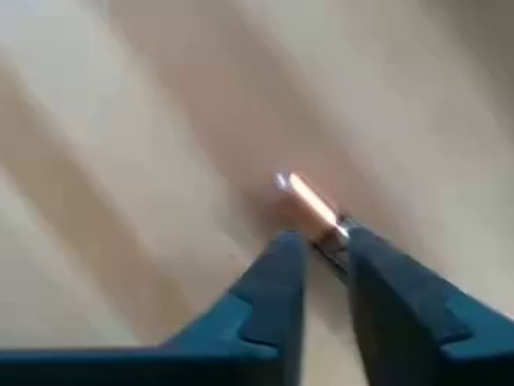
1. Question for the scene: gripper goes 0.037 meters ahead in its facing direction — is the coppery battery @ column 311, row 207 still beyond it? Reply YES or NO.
NO
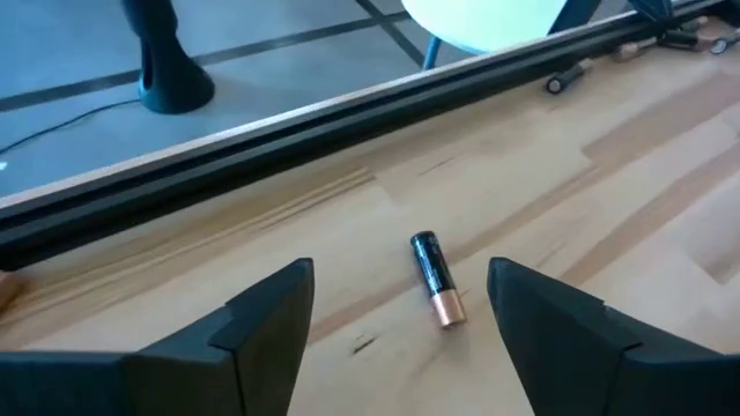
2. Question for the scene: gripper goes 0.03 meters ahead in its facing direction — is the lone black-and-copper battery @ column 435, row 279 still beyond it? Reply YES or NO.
YES
